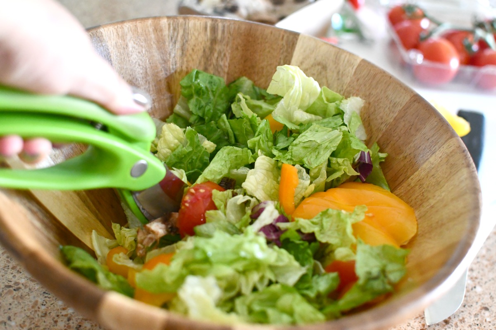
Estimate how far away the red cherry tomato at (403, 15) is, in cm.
77.9
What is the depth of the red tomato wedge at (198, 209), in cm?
43.0
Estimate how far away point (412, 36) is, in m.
0.72
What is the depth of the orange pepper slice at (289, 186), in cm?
44.3
